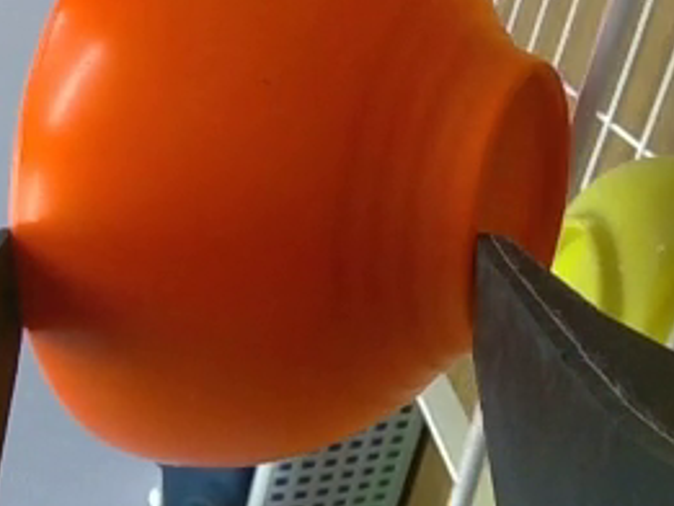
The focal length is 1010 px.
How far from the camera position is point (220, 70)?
0.132 m

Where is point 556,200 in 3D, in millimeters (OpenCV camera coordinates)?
(36, -9, 170)

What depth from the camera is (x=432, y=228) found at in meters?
0.144

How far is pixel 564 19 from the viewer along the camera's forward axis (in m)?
0.507

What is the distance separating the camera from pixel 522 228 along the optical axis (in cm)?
16.3

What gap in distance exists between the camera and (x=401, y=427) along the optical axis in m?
0.598

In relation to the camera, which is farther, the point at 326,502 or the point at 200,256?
the point at 326,502

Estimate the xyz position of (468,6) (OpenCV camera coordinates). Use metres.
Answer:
(0.020, -0.038, 0.154)

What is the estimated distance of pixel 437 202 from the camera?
14.3cm

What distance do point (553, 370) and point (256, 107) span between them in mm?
53

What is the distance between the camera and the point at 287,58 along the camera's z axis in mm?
134

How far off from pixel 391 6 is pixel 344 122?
0.019 meters

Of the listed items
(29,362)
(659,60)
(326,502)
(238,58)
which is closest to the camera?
(238,58)

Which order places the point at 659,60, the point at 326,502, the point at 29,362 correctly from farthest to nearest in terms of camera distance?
the point at 29,362 → the point at 326,502 → the point at 659,60

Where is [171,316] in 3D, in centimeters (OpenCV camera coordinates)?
(-2.3, 0.8, 13.9)

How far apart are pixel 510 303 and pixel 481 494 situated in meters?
0.182

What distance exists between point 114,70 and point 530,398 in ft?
0.221

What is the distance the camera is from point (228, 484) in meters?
0.584

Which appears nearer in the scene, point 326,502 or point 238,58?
point 238,58

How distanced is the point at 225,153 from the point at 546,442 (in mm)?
54

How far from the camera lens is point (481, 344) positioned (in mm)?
141

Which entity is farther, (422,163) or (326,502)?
(326,502)

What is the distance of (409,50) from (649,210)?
5.22 inches
